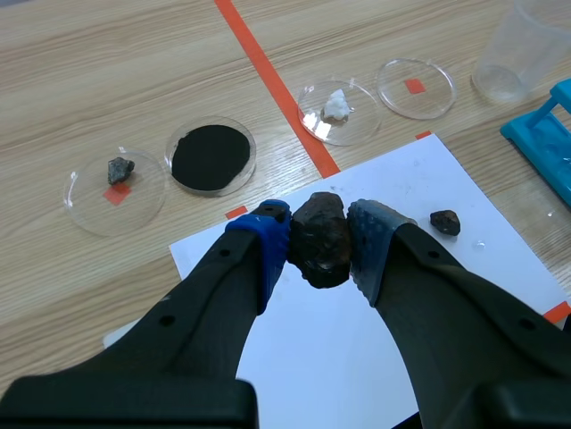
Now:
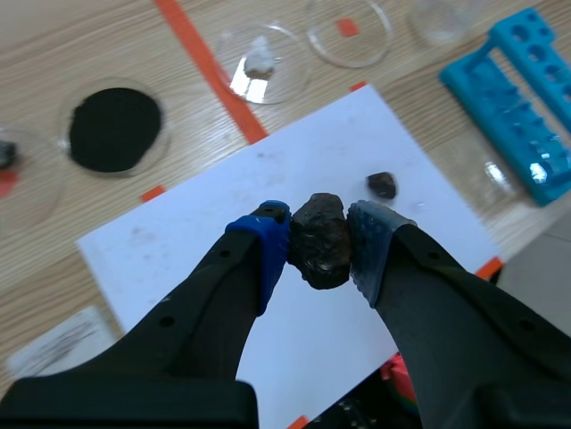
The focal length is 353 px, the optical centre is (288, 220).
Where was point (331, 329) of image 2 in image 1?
[391, 352]
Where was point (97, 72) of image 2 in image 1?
[201, 112]
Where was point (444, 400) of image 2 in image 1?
on the gripper
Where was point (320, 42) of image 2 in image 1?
[390, 97]
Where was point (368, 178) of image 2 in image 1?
[432, 215]
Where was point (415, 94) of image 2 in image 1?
[477, 144]
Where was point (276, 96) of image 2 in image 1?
[348, 140]
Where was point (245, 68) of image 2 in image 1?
[324, 115]
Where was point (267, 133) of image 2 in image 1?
[339, 169]
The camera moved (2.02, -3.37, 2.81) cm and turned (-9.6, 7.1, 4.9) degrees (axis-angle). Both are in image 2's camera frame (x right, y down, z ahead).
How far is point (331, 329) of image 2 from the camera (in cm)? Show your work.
In image 1: (391, 352)
Lens distortion: small
Without the rotation = (391, 352) rotated by (9.6, -7.1, -4.9) degrees = (349, 279)
Parallax in y = 279 - 329 = -50 px
Pixels from centre = 279 - 220 = 59 px
Depth = (focal length * move down - pixels from centre * move ahead) / parallax = (353 * (-3.37) - 59 * 2.81) / (-50) = (-1189.61 - 165.79) / (-50) = -1355.4 / (-50) = 27.1 cm
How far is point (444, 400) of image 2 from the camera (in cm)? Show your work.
In image 1: it moves with the camera, so can't triangulate
Depth ~ 8.7 cm
